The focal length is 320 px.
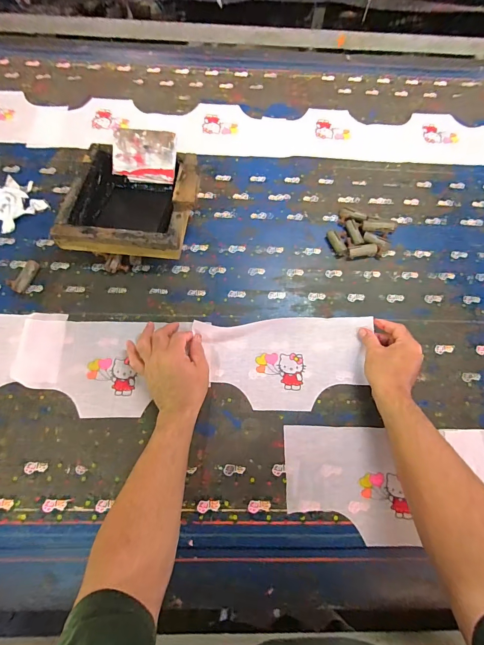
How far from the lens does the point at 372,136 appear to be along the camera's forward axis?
792mm

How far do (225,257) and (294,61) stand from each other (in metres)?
0.681

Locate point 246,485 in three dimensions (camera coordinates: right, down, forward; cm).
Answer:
(0.8, 25.1, 49.8)

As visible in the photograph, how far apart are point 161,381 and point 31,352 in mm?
250

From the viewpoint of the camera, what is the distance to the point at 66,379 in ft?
1.786

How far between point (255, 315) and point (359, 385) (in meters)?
0.219

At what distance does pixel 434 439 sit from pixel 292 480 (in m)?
0.211

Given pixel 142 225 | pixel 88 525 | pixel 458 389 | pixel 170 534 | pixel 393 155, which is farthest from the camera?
pixel 393 155

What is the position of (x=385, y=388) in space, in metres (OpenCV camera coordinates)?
(0.220, 0.101, 0.493)

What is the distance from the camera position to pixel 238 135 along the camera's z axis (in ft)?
2.530

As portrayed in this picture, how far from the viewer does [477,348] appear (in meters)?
0.594

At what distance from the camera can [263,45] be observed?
0.936 m

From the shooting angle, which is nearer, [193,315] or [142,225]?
[193,315]

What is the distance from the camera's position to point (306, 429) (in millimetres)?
527

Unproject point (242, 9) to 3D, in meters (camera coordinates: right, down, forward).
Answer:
(0.003, -1.386, 1.425)

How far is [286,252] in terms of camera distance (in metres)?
0.651

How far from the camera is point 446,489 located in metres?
0.380

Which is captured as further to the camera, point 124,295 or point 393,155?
point 393,155

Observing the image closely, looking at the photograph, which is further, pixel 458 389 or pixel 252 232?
pixel 252 232

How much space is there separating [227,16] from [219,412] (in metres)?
1.779

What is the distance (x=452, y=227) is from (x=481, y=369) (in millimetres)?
310

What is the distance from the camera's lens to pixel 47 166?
0.712 m

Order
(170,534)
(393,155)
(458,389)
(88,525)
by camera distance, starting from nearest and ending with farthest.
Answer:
(170,534) → (88,525) → (458,389) → (393,155)
